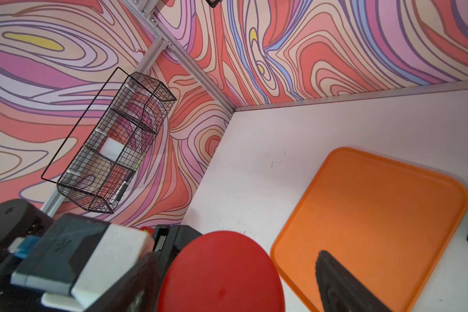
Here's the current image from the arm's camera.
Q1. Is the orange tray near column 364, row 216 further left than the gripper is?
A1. no

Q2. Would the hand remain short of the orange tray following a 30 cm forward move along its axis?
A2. no

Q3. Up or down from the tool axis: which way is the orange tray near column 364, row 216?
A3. down

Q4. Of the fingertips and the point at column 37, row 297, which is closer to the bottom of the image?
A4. the point at column 37, row 297

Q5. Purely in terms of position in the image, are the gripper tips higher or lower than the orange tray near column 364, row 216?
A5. lower

